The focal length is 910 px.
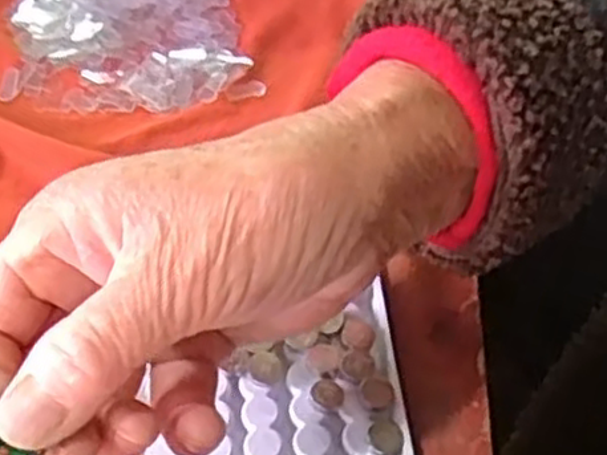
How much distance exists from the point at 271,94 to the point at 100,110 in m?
0.08

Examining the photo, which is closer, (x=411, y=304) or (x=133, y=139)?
(x=411, y=304)

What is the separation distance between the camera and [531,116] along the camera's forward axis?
0.815 feet

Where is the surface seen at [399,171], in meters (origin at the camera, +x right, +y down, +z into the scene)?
(0.025, -0.015, 0.242)

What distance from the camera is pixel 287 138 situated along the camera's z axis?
0.764 ft

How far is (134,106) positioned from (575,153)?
0.20 m

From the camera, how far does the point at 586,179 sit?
0.28 metres

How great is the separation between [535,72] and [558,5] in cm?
2.5

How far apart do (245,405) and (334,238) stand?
0.304 feet

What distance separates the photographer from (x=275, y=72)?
41.2 centimetres

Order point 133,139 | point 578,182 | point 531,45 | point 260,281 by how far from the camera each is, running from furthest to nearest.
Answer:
1. point 133,139
2. point 578,182
3. point 531,45
4. point 260,281

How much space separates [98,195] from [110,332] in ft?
0.13

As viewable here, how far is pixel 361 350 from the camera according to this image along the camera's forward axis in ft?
1.00

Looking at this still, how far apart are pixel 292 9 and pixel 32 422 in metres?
0.28

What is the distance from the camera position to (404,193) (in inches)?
9.71

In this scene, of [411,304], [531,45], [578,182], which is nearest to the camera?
[531,45]

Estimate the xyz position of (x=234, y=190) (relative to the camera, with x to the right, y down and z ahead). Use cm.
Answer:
(-1.7, -0.9, 22.4)

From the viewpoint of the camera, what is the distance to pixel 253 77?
40.5 centimetres

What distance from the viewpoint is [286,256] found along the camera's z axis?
0.22m

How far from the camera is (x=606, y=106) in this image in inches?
10.48

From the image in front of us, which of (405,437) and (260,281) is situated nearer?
(260,281)

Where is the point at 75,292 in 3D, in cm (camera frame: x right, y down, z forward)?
(-6.1, 1.7, 24.0)
